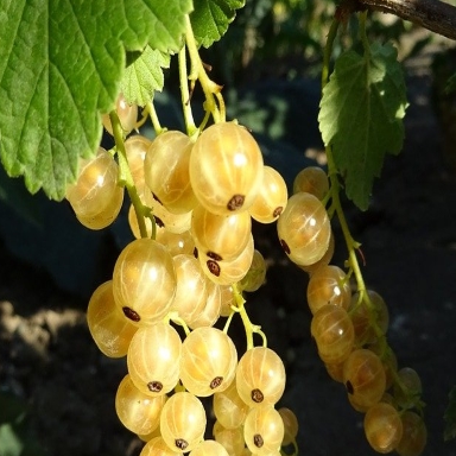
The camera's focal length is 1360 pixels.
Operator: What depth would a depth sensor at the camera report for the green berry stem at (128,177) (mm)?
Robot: 172 mm
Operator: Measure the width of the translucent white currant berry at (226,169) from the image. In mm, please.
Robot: 9 mm
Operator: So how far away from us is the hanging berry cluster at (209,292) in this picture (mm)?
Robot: 189 mm
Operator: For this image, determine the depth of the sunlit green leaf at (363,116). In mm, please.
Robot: 211 mm
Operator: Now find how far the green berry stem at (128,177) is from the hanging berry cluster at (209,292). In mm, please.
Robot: 24 mm
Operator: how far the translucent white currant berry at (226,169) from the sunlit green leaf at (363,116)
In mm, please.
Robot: 51 mm
